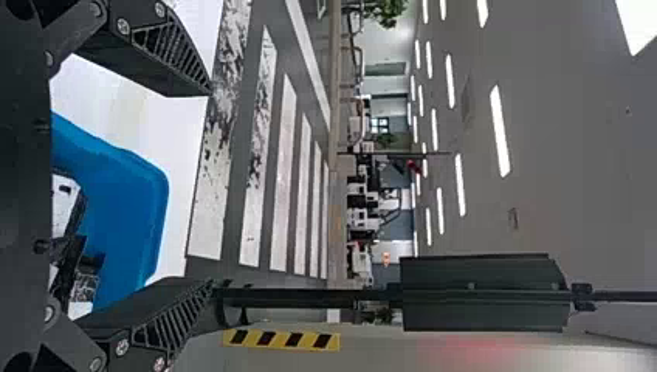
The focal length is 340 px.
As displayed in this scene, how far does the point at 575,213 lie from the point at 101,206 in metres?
3.38

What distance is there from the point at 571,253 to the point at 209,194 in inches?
118.28

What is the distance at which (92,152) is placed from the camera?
316 mm

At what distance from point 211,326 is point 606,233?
284.0 cm

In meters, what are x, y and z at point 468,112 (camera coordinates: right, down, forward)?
(2.442, -1.305, 6.072)

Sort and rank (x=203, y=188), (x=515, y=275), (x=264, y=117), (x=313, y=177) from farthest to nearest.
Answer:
(x=313, y=177) → (x=264, y=117) → (x=203, y=188) → (x=515, y=275)

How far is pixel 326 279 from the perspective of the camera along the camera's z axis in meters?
6.38

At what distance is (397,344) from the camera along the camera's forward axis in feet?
6.90

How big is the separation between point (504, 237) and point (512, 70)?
84.76 inches

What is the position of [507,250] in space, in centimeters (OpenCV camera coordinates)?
(225.1, 85.5, 433.9)

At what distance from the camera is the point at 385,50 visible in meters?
9.68

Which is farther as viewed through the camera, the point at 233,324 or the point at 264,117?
the point at 264,117

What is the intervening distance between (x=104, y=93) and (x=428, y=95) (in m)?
10.11

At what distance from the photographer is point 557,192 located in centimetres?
312.8

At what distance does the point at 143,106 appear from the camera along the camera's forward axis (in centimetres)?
47.4

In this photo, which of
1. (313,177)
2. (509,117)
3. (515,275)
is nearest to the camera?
(515,275)

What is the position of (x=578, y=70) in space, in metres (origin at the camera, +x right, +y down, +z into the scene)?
(2.034, -0.947, 2.769)

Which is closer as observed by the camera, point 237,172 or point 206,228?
point 206,228

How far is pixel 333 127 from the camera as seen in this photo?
719.3 cm

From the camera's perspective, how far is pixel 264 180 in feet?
10.24

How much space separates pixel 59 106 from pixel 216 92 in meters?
2.04

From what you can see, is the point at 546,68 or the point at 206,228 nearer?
the point at 206,228

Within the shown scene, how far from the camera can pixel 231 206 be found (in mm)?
2449
